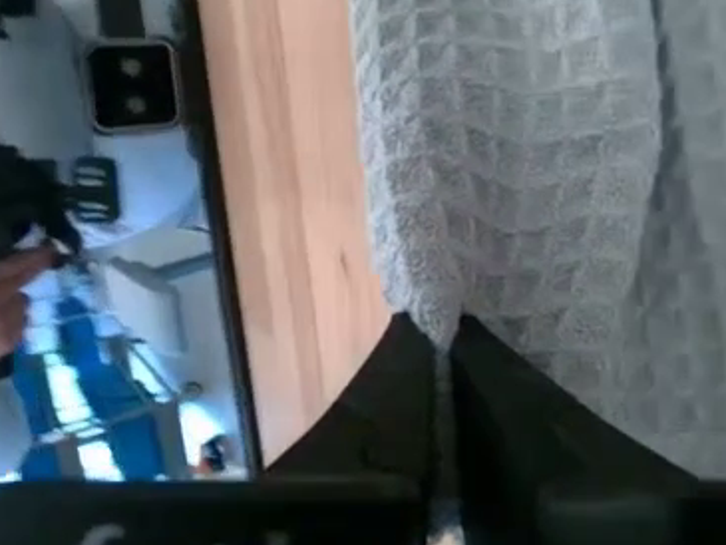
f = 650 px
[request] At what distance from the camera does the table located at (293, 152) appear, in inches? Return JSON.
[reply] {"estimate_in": 10.9}
